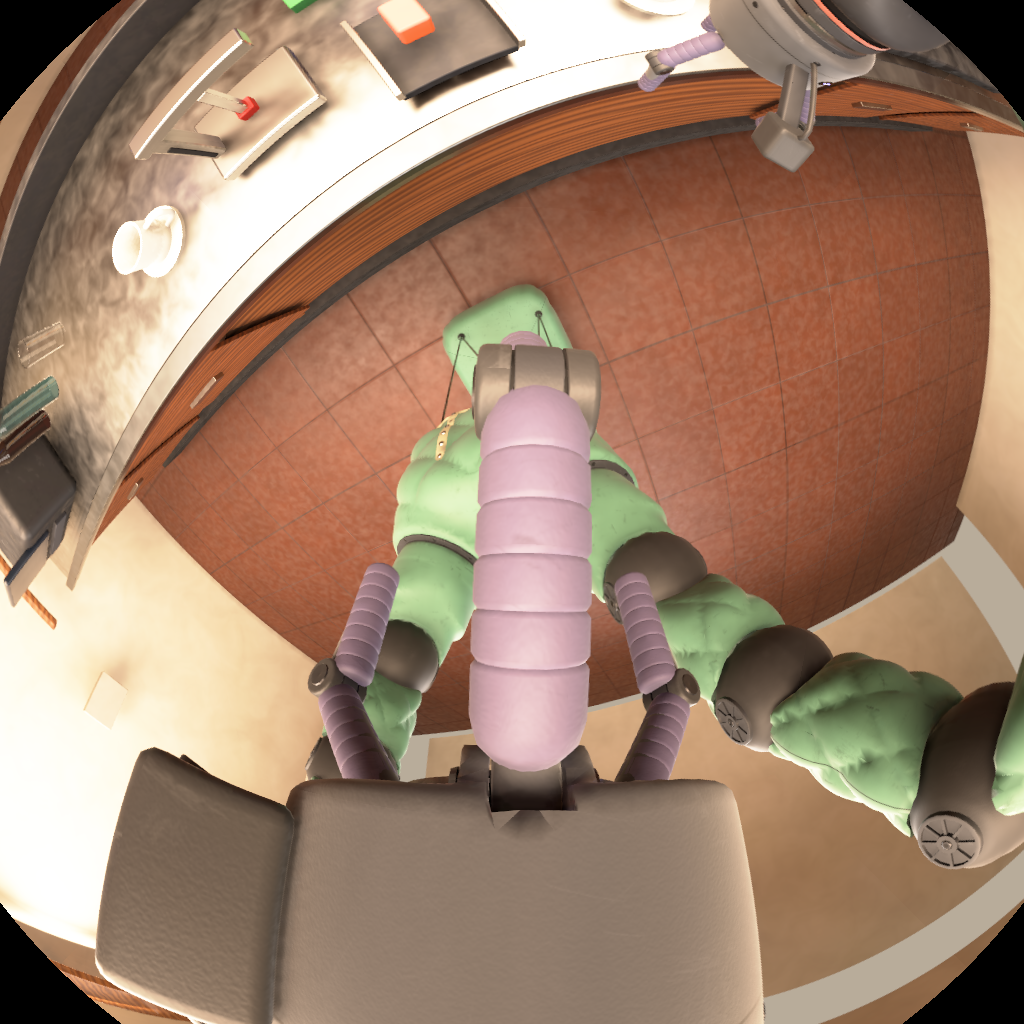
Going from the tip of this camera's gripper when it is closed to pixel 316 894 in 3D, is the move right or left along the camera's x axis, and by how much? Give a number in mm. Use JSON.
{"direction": "left", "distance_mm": 21}

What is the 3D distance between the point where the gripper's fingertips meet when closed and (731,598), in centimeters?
25.3

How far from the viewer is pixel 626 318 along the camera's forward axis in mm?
1441

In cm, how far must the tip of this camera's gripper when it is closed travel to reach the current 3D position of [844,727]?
21.8

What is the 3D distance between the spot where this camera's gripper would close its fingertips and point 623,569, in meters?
0.278

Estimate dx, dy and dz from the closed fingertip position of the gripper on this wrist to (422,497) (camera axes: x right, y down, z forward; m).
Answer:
(-0.131, -0.025, 0.429)

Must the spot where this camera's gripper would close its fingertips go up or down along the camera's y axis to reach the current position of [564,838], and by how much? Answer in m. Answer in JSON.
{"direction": "down", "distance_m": 0.028}

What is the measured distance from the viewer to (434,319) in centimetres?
145.2

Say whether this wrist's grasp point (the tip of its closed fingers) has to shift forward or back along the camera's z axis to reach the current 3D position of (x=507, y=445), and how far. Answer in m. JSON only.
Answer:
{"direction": "back", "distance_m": 0.088}

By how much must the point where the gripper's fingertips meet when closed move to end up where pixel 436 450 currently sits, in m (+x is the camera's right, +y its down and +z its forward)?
(-0.119, -0.101, 0.470)

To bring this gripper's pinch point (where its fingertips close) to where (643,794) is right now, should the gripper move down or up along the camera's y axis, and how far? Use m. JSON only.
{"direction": "down", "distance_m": 0.027}

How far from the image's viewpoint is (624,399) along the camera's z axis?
5.492 ft

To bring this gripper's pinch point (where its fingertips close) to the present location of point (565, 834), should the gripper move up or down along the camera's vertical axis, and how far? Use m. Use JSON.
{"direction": "down", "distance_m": 0.028}

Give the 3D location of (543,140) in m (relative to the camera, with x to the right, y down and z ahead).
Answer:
(0.078, -0.919, 0.645)

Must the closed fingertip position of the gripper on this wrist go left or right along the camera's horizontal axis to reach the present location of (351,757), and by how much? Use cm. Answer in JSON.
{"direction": "left", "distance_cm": 4.0}

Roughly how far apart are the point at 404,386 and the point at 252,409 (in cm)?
86.9

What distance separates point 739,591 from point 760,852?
12.223 ft

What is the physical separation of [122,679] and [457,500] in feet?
9.422

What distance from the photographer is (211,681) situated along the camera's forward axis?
83.59 inches

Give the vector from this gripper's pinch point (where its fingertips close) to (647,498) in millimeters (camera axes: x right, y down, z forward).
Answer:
(167, -20, 328)
